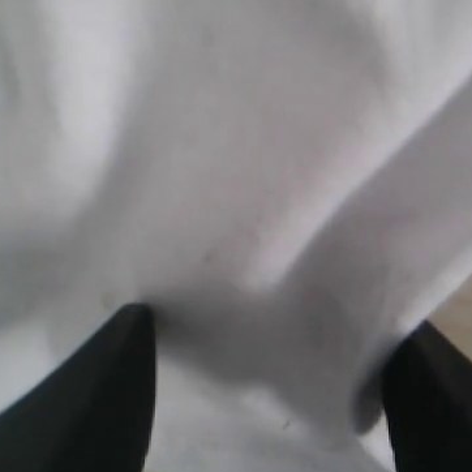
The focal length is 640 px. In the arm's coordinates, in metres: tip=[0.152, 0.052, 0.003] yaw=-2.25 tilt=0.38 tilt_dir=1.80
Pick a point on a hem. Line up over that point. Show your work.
Hem: pixel (296, 352)
Spot straight below the gripper: (283, 334)
Gap right in the image ~ 0.003 m
Gap up in the image ~ -0.004 m
Image right, in the arm's axes = (cos(yaw), sin(yaw)) = (cos(-2.25), sin(-2.25)) = (-0.628, -0.778)
Image up, in the arm's axes = (-sin(yaw), cos(yaw)) = (0.778, -0.628)
Move = gap right * image right + gap up * image up = 0.003 * (-0.628, -0.778) + (-0.004) * (0.778, -0.628) = (-0.005, 0.000) m
Goal = tip + move = (0.152, 0.052) + (-0.005, 0.000) = (0.147, 0.052) m
Distance to move = sqrt((-0.005)**2 + 0.000**2) = 0.005 m
Already lined up (within 0.02 m)? 0.005 < 0.02, so yes
